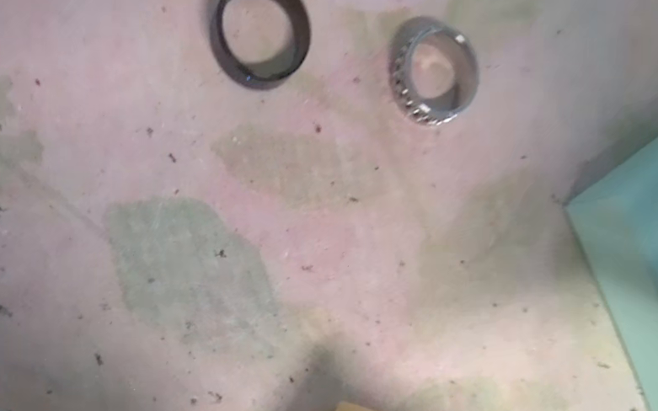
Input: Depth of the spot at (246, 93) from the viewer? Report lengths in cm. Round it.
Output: 14 centimetres
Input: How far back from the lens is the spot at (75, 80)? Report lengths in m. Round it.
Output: 0.12 metres
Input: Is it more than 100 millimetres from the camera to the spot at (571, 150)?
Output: Yes
